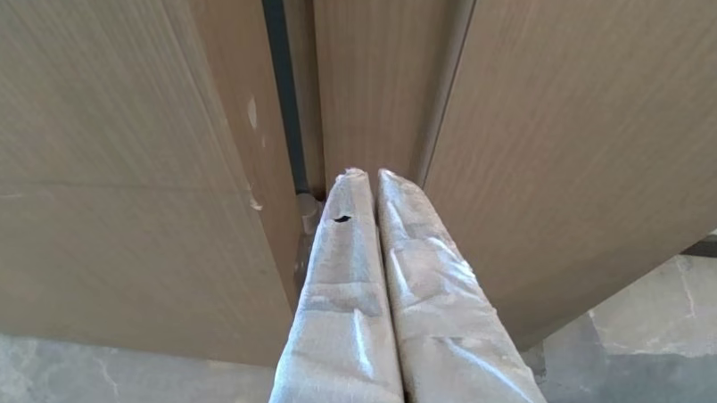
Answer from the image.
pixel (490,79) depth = 24.9 cm.
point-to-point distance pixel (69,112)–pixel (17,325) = 51.2 cm.
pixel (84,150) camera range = 22.7 cm.
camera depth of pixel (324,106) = 29.4 cm.
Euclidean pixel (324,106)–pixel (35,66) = 14.4 cm.
